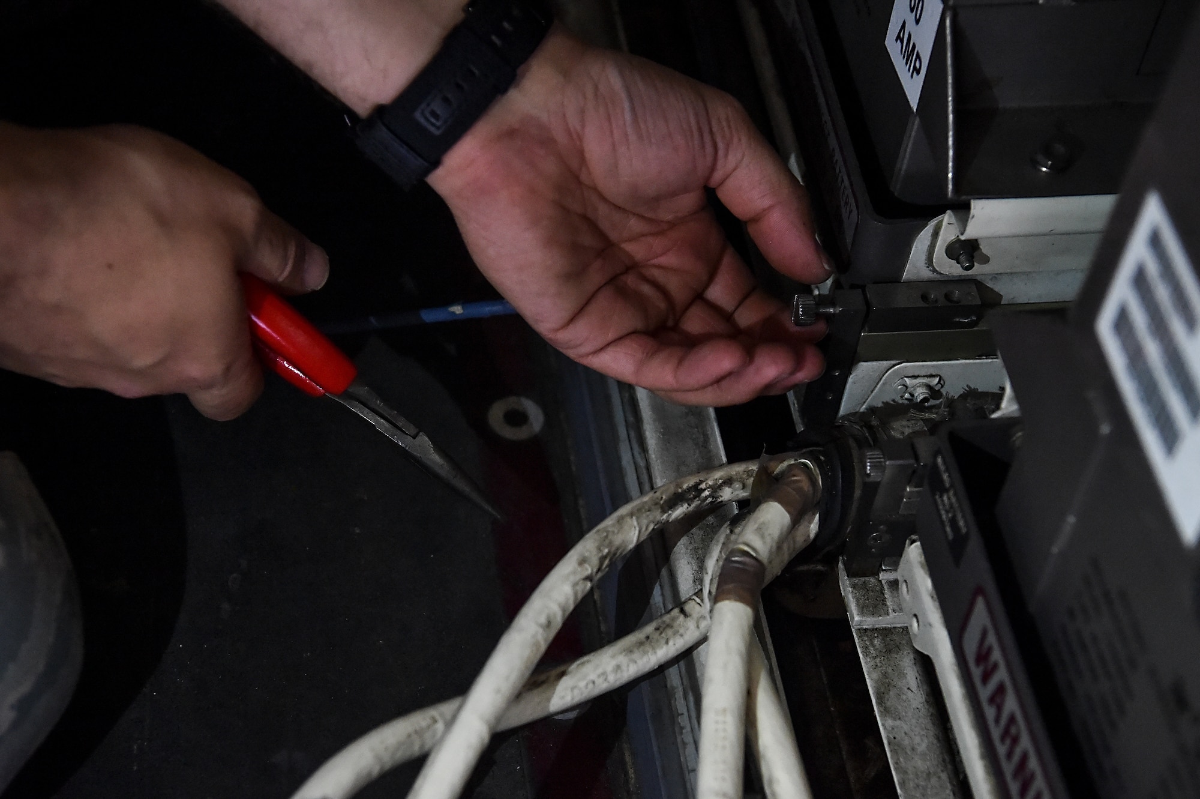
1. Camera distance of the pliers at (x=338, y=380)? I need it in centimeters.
The depth is 58.2 cm.
